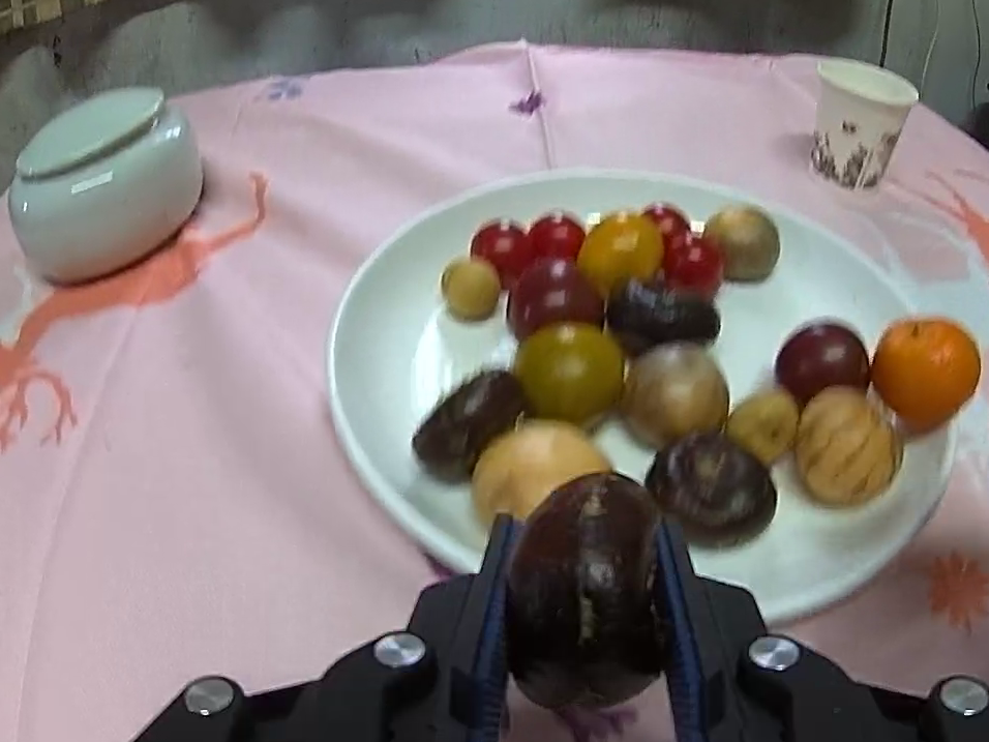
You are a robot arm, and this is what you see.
Which has less clearance from the photo's top edge, the paper cup at (868, 101) or the orange at (925, 363)? -> The paper cup
If someone pokes the left side of the dark brown fruit at (586, 634) from the camera's perspective, does it slide farther or closer with respect to the orange at (925, 363)? -> Closer
Would a person facing the camera need to reach to their right to get the paper cup at (868, 101)? -> No
If I stand where the camera is, which way do I move my hand to go from the orange at (925, 363) to the dark brown fruit at (586, 634), left or right? -> Left
Suppose the paper cup at (868, 101) and the dark brown fruit at (586, 634) were shifted, keeping their distances from the camera, so it looked straight through both. Which would be in front, the dark brown fruit at (586, 634) or the paper cup at (868, 101)? -> The dark brown fruit
Tapping the paper cup at (868, 101) on its left edge sends it which way, away from the centre or toward the centre of the image? -> Away from the centre
